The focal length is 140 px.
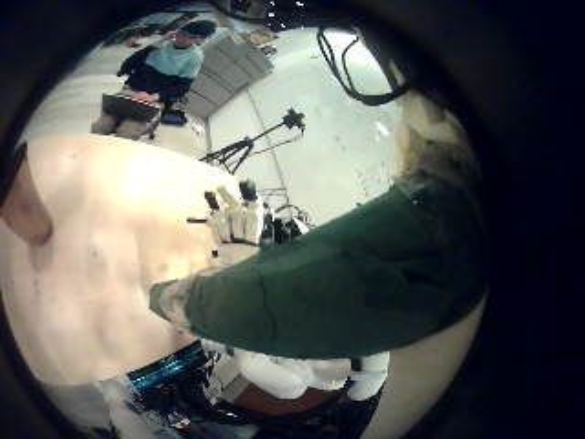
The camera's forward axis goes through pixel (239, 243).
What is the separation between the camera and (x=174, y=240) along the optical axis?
0.453 metres

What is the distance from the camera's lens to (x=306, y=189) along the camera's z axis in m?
1.029

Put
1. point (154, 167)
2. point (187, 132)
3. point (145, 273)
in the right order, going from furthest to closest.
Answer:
point (187, 132) → point (154, 167) → point (145, 273)

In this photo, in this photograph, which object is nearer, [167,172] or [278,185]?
[167,172]

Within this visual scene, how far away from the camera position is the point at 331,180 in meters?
0.892

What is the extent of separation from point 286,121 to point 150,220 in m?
0.909

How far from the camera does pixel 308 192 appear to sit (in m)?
1.024

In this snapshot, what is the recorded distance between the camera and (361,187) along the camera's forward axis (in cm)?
76.1

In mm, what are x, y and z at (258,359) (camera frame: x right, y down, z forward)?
(52, 346, 327)

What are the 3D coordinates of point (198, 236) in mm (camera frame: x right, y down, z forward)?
(-175, -26, 540)

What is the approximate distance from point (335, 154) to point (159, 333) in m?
1.503

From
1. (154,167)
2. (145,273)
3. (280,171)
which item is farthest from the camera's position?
(280,171)

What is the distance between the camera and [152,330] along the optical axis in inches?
12.68

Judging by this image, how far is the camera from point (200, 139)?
63.36 inches

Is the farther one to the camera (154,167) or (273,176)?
(273,176)

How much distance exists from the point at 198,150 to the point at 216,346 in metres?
2.027

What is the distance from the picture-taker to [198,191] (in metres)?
0.582

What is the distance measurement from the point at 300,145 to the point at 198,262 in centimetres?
126.5

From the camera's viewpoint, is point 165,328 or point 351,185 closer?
point 165,328

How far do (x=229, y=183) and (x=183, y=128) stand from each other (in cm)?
149.6

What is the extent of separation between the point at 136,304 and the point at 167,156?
565mm

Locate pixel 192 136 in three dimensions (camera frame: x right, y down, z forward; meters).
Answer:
(-0.665, -1.473, 1.507)

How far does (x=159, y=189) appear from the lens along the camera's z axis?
0.433m
